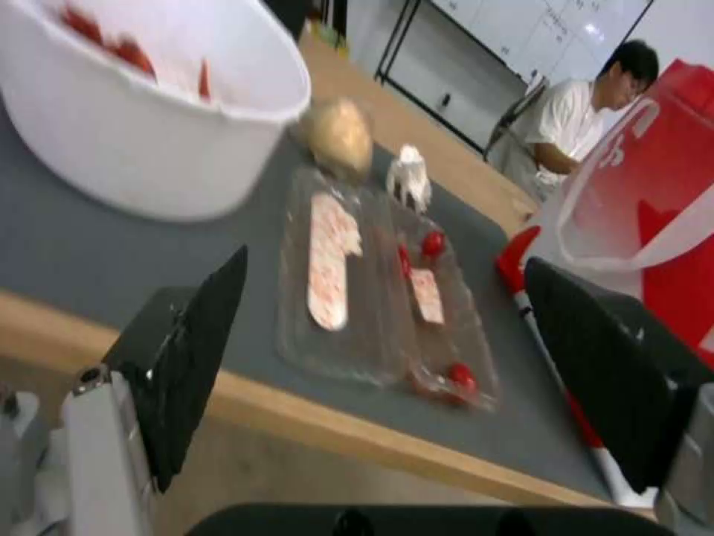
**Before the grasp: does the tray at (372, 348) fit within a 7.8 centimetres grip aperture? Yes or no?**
No

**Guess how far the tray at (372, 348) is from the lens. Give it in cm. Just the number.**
31.5

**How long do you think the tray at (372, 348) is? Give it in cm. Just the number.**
18.3

